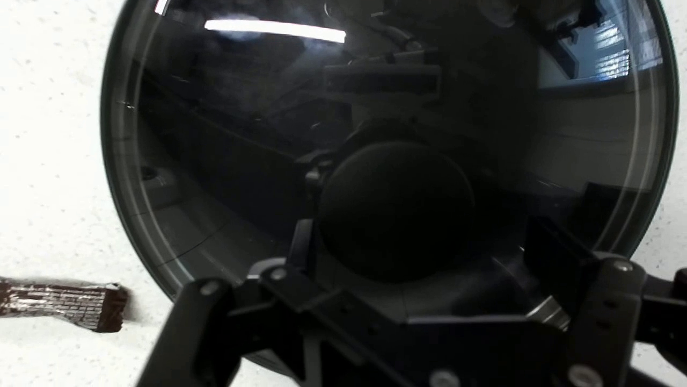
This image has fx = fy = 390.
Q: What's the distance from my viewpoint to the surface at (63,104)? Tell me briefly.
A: Depth: 249 mm.
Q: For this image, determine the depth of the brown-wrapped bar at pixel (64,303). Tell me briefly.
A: About 270 mm from the camera.
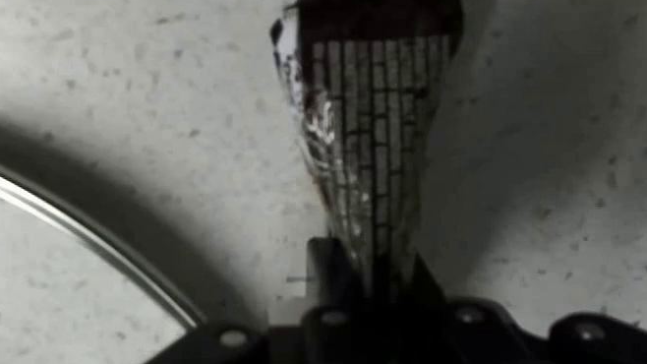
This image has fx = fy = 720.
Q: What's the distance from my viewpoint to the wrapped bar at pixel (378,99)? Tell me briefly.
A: Depth: 137 mm.
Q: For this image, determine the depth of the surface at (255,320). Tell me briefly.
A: About 184 mm from the camera.
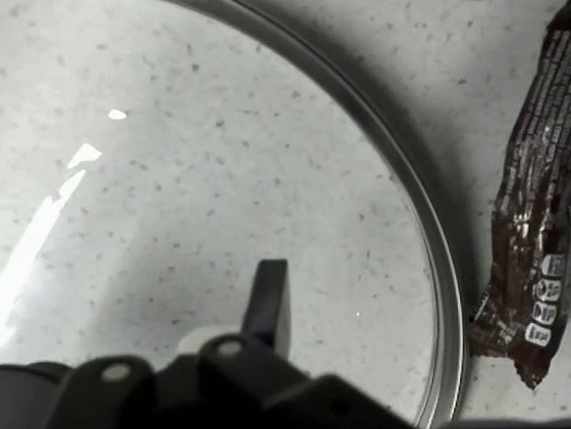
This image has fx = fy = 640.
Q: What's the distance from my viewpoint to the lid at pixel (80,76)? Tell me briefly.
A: Depth: 223 mm.
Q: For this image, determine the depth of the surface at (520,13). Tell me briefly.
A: About 202 mm from the camera.
